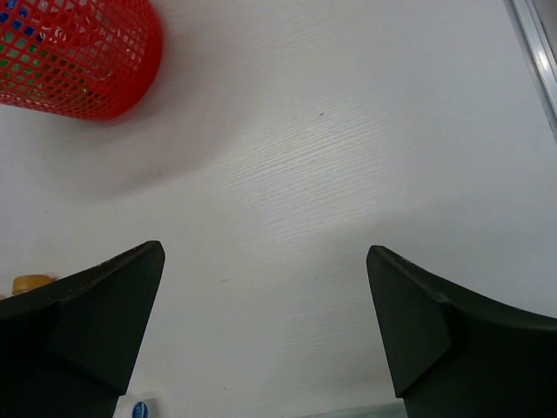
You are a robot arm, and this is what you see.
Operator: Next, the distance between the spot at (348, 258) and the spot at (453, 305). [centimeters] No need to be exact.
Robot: 27 cm
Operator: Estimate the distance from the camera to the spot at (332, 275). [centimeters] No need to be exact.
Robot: 35 cm
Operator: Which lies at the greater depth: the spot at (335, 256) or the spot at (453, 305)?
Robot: The spot at (335, 256)
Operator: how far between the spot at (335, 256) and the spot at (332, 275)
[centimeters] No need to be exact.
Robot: 2 cm
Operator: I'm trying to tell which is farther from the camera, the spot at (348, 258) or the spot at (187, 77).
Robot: The spot at (187, 77)
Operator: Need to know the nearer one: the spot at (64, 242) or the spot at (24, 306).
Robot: The spot at (24, 306)
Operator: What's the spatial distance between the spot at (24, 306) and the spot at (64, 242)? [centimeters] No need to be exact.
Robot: 44 cm
